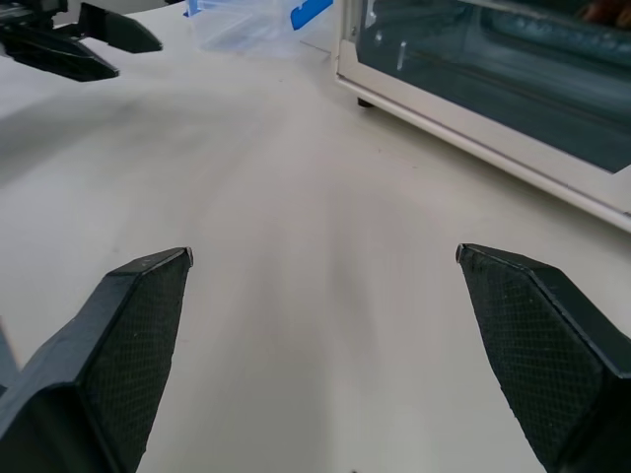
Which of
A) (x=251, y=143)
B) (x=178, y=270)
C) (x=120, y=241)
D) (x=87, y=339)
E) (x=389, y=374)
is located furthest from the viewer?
(x=251, y=143)

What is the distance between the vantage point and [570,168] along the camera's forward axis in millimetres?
240

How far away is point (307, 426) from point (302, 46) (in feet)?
1.560

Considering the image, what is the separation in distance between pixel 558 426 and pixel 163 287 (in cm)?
7.7

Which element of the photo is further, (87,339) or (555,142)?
(555,142)

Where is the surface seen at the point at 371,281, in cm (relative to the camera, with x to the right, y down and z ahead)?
(3.5, 2.6, 22.4)

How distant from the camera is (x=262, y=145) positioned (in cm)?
34.5

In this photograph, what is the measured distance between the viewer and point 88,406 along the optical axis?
56mm

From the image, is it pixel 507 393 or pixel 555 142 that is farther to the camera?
pixel 555 142

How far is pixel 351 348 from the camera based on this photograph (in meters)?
0.193

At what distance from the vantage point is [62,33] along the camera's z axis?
281mm

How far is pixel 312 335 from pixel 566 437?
145 millimetres

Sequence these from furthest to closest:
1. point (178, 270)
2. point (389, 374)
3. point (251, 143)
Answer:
1. point (251, 143)
2. point (389, 374)
3. point (178, 270)

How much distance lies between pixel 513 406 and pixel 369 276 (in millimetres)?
152

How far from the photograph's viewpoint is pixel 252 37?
0.521 metres

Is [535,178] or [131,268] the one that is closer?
[131,268]

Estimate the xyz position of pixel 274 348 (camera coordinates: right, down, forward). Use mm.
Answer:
(-18, 56, 195)

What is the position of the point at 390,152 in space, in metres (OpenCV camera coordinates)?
(0.069, -0.072, 0.335)

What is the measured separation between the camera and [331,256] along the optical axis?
0.796 ft

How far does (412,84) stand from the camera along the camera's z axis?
0.309m

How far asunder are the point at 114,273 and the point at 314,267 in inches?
6.53

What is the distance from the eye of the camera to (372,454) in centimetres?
15.5

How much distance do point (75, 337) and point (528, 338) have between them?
7.8 centimetres
